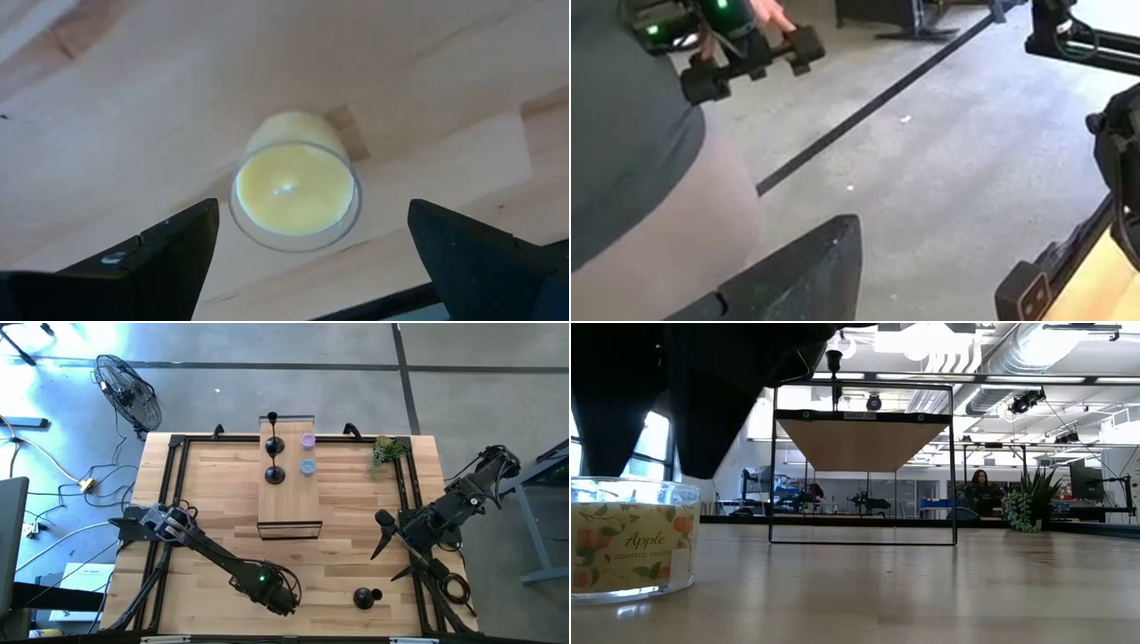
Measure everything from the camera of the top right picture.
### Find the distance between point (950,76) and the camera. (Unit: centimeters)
It's 256.5 centimeters away.

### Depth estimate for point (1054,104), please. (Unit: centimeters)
That's 218.5 centimeters.

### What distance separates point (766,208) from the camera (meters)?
It's about 2.154 meters away.

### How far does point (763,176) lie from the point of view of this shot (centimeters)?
Approximately 231.4 centimeters.

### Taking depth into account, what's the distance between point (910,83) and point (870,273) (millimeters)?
They're about 1090 millimeters apart.

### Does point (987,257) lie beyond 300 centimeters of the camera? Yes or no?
No

